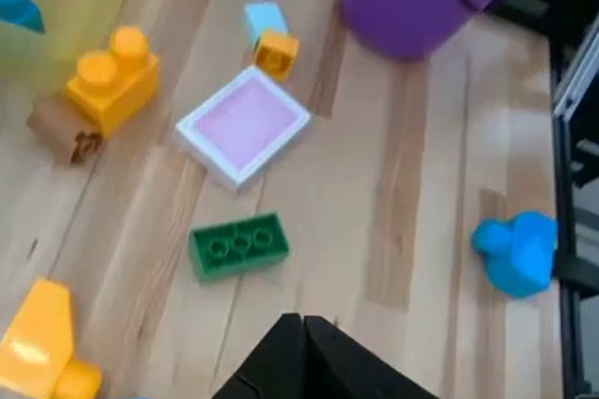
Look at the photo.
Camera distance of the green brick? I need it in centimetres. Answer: 33.2 centimeters.
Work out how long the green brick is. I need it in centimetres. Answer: 6.9 centimeters.
